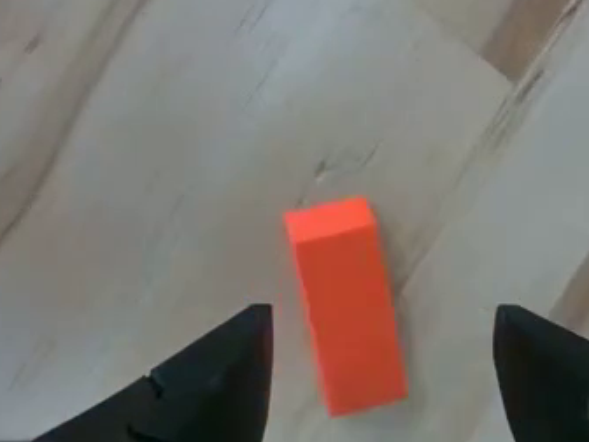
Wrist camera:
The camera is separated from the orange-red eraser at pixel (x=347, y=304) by 13.3 centimeters.
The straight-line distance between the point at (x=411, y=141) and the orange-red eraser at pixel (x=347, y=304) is 4.3 centimeters.
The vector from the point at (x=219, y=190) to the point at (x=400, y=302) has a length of 5.3 centimeters.
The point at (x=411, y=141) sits 13.8 centimeters from the camera.
